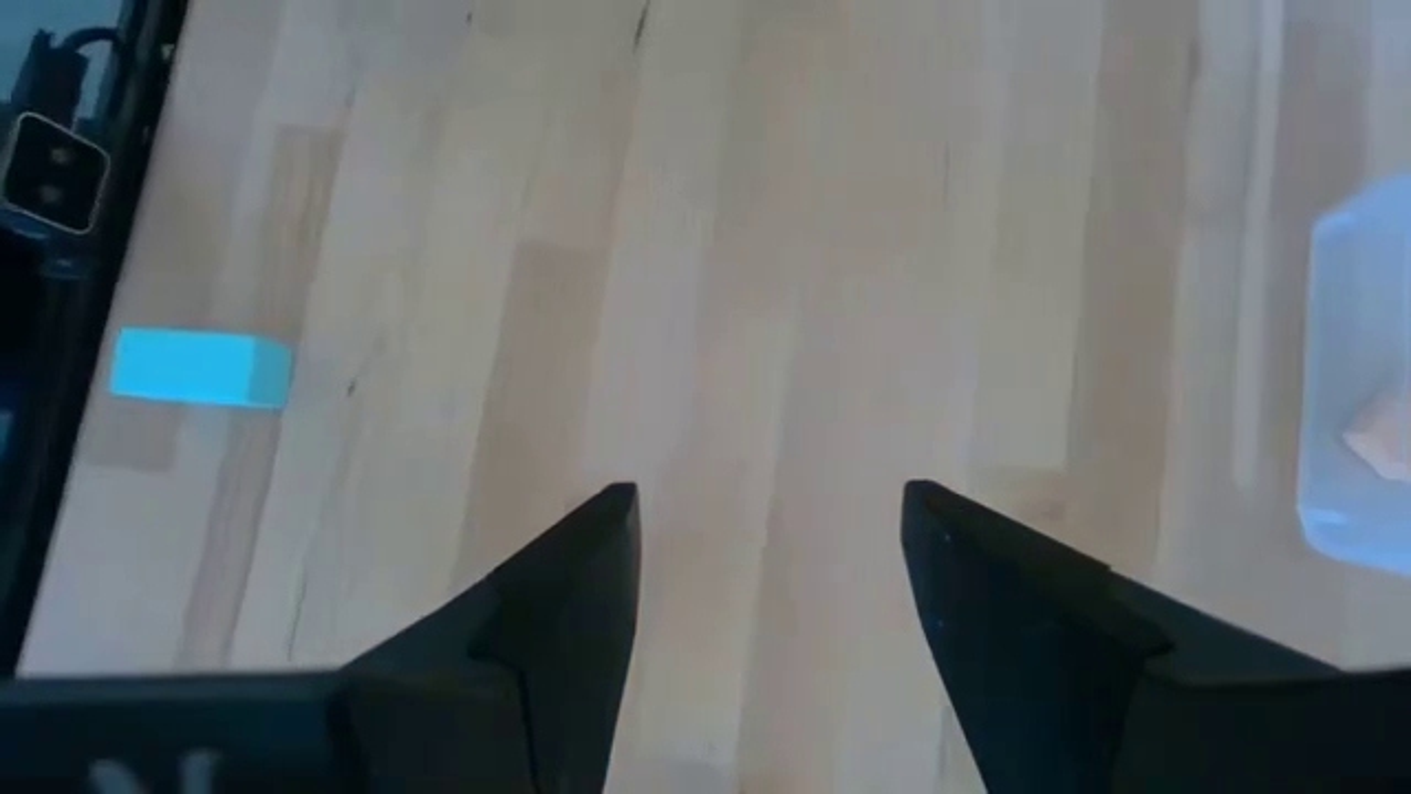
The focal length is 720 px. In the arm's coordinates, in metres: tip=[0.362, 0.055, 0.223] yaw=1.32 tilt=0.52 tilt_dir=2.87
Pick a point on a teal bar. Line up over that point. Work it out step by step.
Teal bar: at (199, 369)
Where the gripper would land: (722, 518)
Error right in the picture ~ -0.234 m
Error up in the picture ~ 0.064 m
Picture right, in the arm's axes = (cos(yaw), sin(yaw)) = (cos(1.32), sin(1.32)) = (0.248, 0.969)
Picture up, in the arm's axes = (-sin(yaw), cos(yaw)) = (-0.969, 0.248)
Move = error right * picture right + error up * picture up = -0.234 * (0.248, 0.969) + 0.064 * (-0.969, 0.248) = (-0.120, -0.211) m
Target = tip + move = (0.362, 0.055) + (-0.120, -0.211) = (0.242, -0.156) m
Distance to move = sqrt((-0.120)**2 + (-0.211)**2) = 0.243 m
Lined up already (within 0.02 m)? 0.243 >= 0.02, so no
